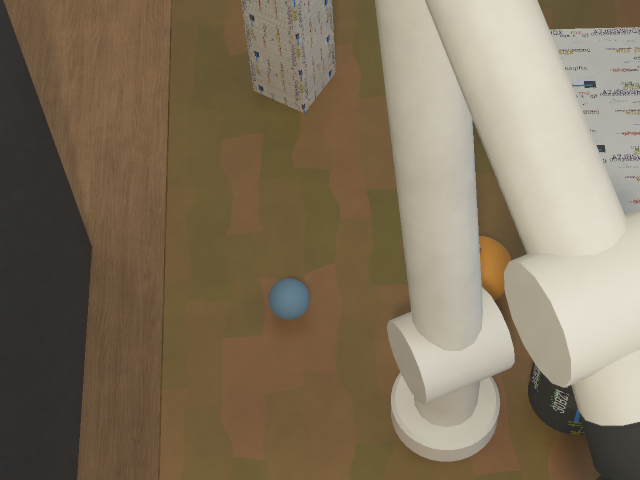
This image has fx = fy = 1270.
Can you tell how far the point at (274, 98) is from the camera?
A. 1475 mm
B. 2409 mm
A.

Tell me how far it is between the point at (586, 309) and the ball at pixel (289, 299).
A. 601 mm
B. 978 mm
A.

From where this photo was taken, how far away is the ball at pixel (289, 299)?
A. 2338 mm
B. 704 mm
C. 1283 mm
C.

Work out how far the point at (412, 233) is from the point at (376, 77).
A. 256 mm
B. 1076 mm
C. 525 mm
D. 2207 mm
C.

Checking: how far is the point at (388, 351) from my camera right now?
A. 2213 mm
B. 1290 mm
B.

How much farther than the point at (586, 309) is the point at (376, 77) from the camera?
A. 2102 mm
B. 3449 mm
C. 1281 mm
D. 781 mm
D.

